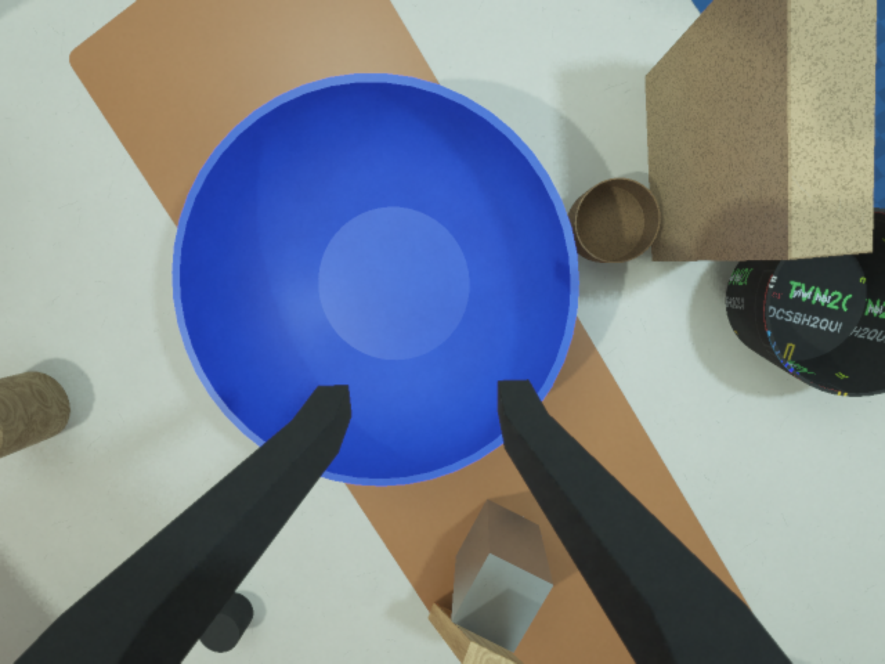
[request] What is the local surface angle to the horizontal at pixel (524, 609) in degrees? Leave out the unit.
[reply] 0
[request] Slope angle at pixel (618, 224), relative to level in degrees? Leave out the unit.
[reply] 0
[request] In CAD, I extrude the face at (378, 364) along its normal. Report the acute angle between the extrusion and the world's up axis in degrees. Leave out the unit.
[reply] 30
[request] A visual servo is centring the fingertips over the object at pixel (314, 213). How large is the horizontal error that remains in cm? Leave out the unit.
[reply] 5
